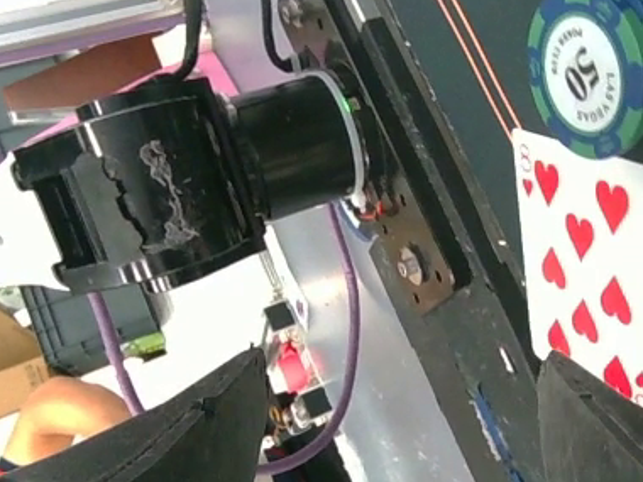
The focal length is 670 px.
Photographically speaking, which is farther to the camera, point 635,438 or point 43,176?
point 43,176

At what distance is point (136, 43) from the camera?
0.714m

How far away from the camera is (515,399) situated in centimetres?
28.8

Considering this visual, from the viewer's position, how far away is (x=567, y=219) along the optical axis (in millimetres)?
196

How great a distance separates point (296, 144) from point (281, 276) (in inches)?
17.62

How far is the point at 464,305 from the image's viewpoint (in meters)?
0.307

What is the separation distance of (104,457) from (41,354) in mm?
2396

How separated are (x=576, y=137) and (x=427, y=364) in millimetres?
238

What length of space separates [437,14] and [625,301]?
119 mm

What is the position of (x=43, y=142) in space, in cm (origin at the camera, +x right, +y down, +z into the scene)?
(-11.1, -3.9, 28.5)

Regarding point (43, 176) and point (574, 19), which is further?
point (43, 176)

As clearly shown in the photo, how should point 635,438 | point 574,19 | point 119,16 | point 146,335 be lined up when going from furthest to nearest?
1. point 146,335
2. point 119,16
3. point 574,19
4. point 635,438

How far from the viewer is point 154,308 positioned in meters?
2.292

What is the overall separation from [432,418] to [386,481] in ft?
0.744

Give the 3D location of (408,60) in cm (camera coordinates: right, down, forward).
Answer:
(3.5, -7.3, 26.8)

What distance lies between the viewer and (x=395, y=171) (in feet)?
1.017

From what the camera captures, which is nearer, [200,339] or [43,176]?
[43,176]

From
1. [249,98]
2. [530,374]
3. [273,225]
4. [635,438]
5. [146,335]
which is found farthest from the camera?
[146,335]

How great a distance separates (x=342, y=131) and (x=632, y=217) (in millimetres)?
169

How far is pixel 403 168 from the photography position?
0.985 ft

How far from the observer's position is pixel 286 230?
640 mm

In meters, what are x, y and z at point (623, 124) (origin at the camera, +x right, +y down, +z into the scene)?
(0.066, -0.026, 0.139)

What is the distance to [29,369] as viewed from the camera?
7.209 ft
